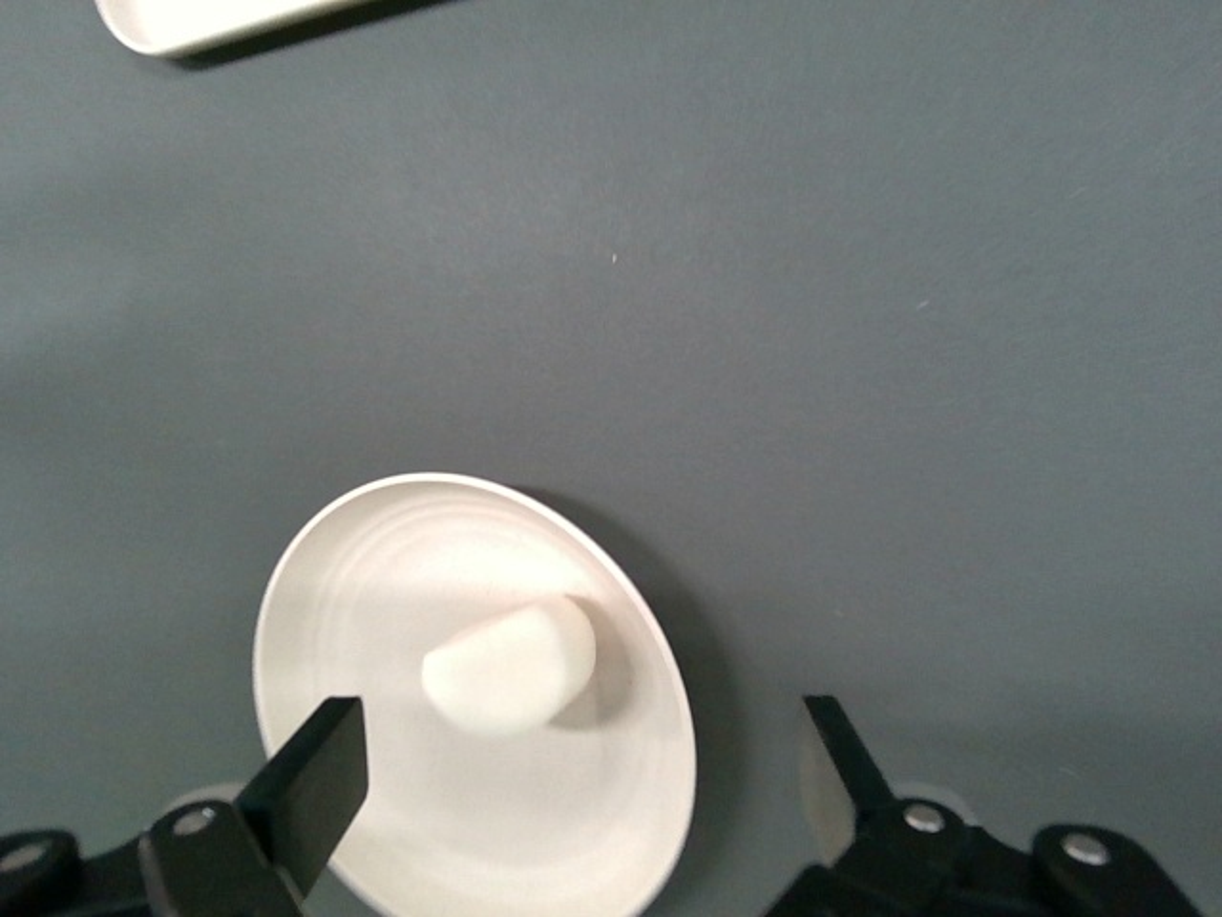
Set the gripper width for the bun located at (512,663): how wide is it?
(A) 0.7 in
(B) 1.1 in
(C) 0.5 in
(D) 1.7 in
D
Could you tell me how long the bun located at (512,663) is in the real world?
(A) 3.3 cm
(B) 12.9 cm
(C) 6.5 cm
C
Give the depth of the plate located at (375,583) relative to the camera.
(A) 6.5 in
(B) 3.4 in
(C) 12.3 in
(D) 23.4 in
C
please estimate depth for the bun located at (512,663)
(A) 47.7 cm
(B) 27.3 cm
B
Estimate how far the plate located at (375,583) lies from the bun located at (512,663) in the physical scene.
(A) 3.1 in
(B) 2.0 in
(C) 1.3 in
A
